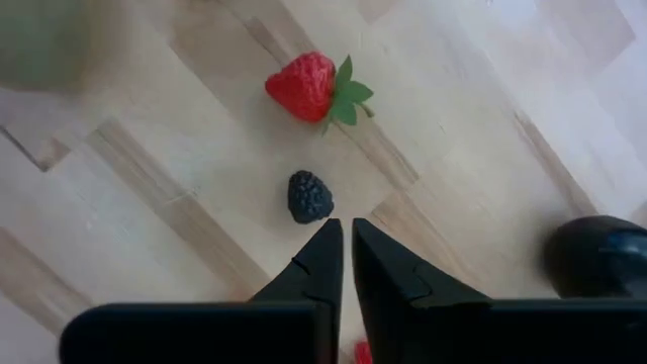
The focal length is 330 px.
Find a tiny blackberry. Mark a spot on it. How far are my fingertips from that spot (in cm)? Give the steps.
Where the fingertips would meet: pixel (353, 236), depth ≈ 10.9 cm
Tiny blackberry: pixel (309, 197), depth ≈ 16.3 cm
Forward = object depth − fingertip depth = 16.3 − 10.9 = 5.4 cm
Right of the fingertips ≈ -1.6 cm
Down from the fingertips ≈ -1.0 cm
Distance = √(forward² + right² + down²) = √(5.4² + (-1.6)² + (-1.0)²) = 5.7 cm
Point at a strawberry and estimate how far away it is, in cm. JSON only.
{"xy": [303, 86], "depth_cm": 14.8}
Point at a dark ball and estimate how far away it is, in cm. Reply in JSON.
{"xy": [596, 257], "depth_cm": 17.6}
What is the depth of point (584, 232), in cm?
18.5
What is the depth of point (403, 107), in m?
0.186
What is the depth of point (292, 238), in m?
0.182
